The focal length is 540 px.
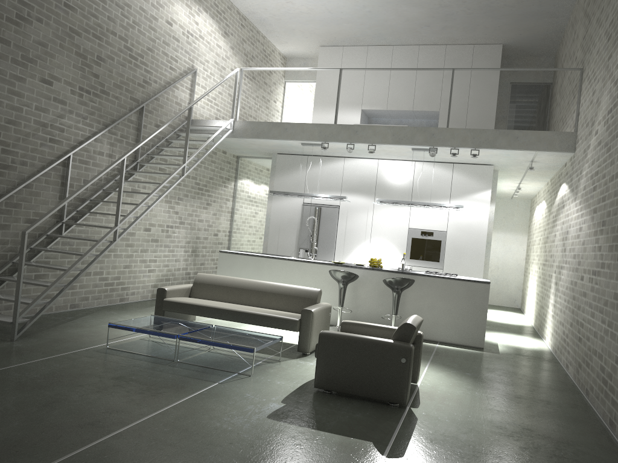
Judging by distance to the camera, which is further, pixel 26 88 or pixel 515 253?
pixel 515 253

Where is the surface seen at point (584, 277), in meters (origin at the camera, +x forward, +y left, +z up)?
(6.25, -3.22, -0.54)

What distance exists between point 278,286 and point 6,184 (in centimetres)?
346

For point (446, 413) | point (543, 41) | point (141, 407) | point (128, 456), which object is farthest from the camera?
point (543, 41)

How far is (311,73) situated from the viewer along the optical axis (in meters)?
13.9

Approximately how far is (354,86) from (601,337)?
8.92m

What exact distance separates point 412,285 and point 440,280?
420 millimetres

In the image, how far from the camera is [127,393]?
419 centimetres

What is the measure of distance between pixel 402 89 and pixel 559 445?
9638mm

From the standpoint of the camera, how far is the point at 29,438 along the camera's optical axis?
3184mm

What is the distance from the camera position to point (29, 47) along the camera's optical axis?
6388 millimetres

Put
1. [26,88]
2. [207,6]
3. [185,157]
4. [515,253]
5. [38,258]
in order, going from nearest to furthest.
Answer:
[26,88]
[38,258]
[185,157]
[207,6]
[515,253]

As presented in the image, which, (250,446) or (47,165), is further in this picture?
(47,165)

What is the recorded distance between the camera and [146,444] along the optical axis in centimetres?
328

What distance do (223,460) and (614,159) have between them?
15.3 feet

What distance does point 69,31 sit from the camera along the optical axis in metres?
6.95

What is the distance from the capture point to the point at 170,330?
218 inches

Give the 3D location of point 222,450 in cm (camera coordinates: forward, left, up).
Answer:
(329, 53, -135)

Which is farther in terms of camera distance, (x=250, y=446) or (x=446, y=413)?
(x=446, y=413)

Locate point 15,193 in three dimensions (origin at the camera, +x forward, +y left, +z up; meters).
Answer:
(6.39, 3.50, 0.45)

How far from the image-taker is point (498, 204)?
1496 cm

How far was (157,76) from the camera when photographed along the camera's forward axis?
29.0ft

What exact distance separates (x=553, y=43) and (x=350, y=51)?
443 centimetres
